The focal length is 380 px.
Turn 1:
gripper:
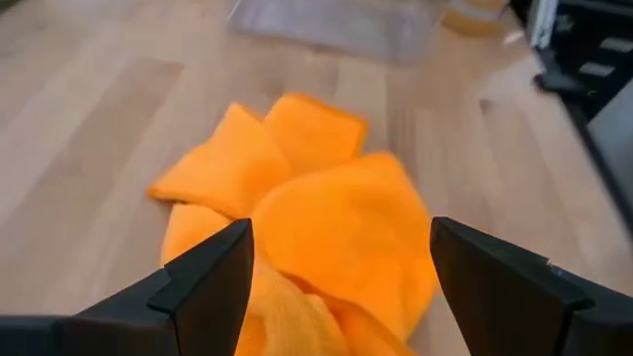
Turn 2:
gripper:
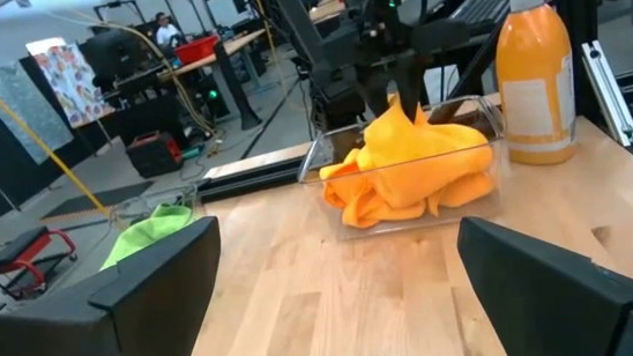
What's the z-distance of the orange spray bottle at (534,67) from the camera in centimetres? 44.1 cm
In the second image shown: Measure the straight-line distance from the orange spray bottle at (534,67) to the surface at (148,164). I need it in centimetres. 429.3 cm
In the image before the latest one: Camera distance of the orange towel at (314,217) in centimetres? 19.2 cm
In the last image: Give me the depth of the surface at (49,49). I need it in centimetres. 522.5 cm
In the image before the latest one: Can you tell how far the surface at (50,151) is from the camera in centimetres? 25.3 cm
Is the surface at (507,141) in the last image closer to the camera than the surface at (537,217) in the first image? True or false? false
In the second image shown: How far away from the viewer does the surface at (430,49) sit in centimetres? 38.3 cm
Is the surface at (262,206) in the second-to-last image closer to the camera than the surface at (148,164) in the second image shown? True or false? true
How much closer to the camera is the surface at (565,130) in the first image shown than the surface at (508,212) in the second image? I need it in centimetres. 8.2 cm
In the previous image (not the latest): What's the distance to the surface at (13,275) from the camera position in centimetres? 19.7 cm
